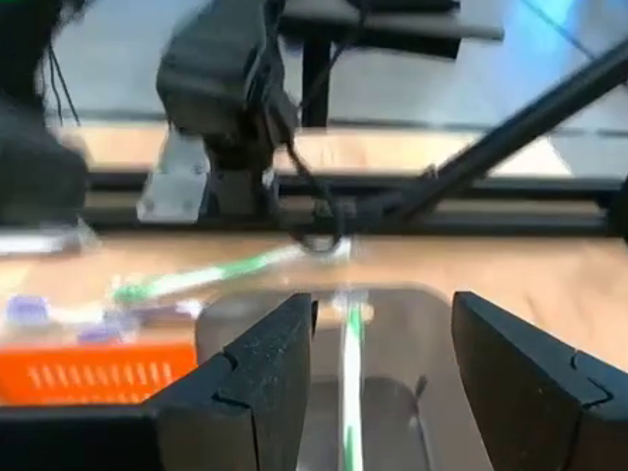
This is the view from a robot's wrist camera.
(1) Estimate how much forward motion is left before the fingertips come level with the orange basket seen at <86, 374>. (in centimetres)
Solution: That'd be 10.9 cm.
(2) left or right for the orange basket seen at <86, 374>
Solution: It's left for the orange basket seen at <86, 374>.
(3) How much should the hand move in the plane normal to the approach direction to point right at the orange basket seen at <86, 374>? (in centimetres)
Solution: It's 14.8 cm left and 10.5 cm down.
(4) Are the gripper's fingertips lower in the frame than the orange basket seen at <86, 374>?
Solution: No.
